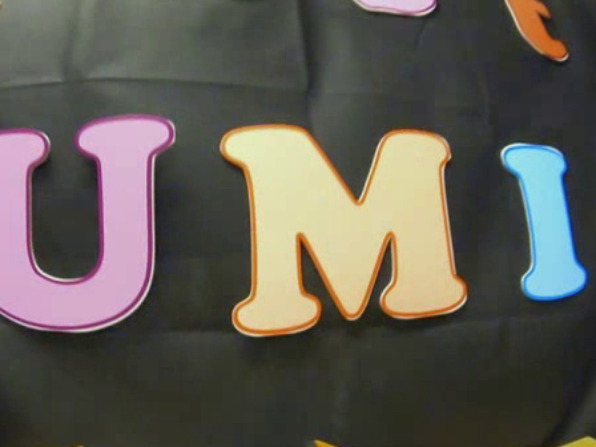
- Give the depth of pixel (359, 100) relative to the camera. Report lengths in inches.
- 23.9 inches
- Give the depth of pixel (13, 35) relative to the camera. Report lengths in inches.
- 20.6 inches
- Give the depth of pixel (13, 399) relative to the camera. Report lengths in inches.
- 16.7 inches
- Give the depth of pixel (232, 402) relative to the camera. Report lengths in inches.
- 19.3 inches
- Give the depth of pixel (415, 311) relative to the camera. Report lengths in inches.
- 21.3 inches
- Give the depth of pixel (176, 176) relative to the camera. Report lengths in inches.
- 19.8 inches
